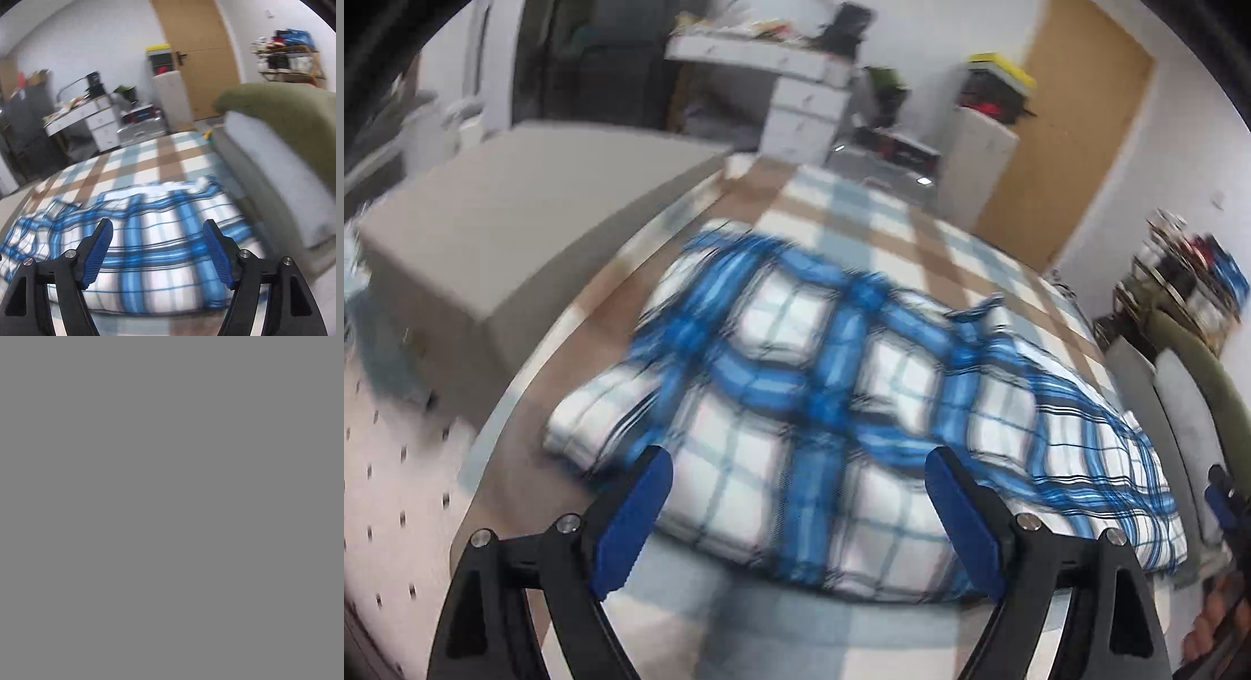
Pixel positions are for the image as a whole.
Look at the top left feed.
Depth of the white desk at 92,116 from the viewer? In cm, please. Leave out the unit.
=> 146.0
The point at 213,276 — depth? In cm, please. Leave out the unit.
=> 12.6
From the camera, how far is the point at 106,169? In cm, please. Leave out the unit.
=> 46.3
